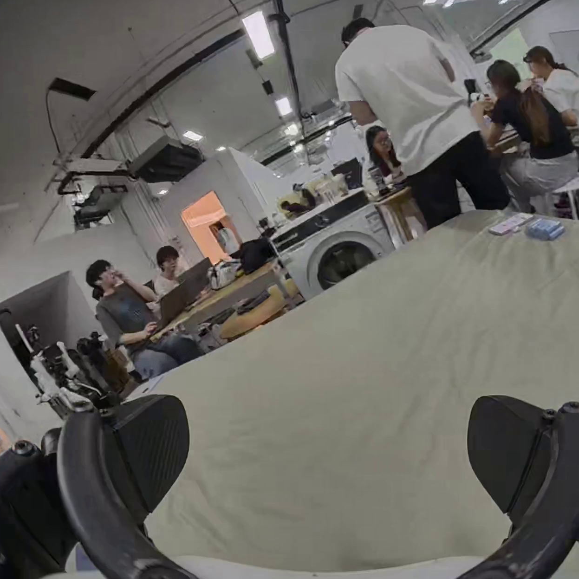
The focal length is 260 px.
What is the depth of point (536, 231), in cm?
59.1
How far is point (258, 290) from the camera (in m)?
1.50
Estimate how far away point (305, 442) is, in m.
0.41
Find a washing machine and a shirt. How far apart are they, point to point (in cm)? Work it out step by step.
Washing machine: pixel (325, 245), depth ≈ 142.4 cm
Shirt: pixel (390, 67), depth ≈ 87.6 cm
Gap in the image plane ≈ 77.0 cm
Depth gap = 142.4 - 87.6 = 54.8 cm
Straight-line distance = √(gap in the image plane² + depth gap²) = √(77.0² + 54.8²) = 94.5 cm
